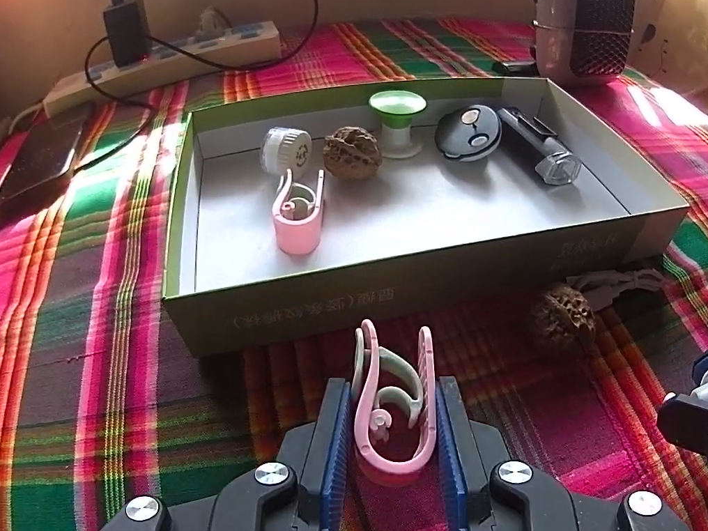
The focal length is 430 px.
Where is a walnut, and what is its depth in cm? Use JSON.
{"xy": [353, 153], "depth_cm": 20.9}
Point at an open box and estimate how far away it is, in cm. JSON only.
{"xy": [425, 268], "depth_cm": 15.0}
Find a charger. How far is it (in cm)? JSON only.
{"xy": [127, 31], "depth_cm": 30.6}
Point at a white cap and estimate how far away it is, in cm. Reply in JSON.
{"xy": [283, 150], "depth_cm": 20.6}
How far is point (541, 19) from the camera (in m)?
0.309
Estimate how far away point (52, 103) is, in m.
0.296
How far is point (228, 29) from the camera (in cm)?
38.0
